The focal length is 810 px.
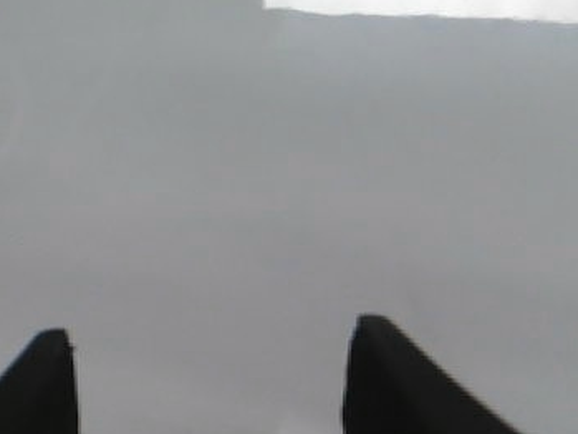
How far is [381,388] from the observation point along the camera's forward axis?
9.9cm

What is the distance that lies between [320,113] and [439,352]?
9.3 cm

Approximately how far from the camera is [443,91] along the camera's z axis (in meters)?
0.295

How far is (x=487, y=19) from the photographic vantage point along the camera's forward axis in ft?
0.974

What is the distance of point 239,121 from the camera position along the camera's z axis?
0.981 ft

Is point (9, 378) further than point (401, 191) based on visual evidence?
No

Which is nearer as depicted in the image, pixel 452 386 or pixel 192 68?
pixel 452 386

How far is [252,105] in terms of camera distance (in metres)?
0.299

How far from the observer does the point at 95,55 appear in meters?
0.305

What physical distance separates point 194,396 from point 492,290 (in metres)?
0.110

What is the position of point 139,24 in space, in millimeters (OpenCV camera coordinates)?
(-57, -74, 306)

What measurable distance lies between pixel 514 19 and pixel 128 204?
0.155 meters

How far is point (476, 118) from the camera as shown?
0.293 meters

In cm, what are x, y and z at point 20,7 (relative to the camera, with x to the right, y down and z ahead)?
(-10.6, -8.3, 31.0)

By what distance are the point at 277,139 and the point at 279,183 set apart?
16 millimetres

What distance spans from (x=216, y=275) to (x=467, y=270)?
0.288 feet

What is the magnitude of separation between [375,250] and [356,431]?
0.595 feet

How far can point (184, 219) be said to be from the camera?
297 millimetres

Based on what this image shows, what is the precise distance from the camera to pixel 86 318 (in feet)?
0.969

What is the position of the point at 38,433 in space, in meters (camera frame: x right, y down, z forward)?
(-0.028, 0.024, 0.090)
